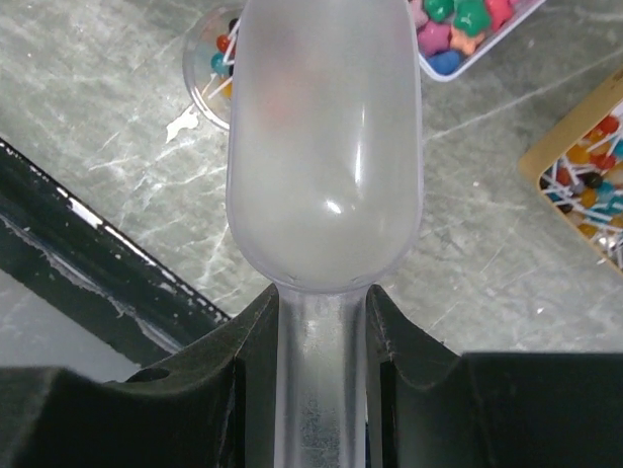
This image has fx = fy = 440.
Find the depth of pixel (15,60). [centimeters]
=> roughly 37.2 cm
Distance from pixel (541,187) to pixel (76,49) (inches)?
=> roughly 15.0 in
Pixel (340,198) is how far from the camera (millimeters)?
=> roughly 126 mm
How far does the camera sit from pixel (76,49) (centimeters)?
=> roughly 36.0 cm
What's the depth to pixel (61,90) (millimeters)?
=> roughly 376 mm
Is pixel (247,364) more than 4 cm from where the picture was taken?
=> yes
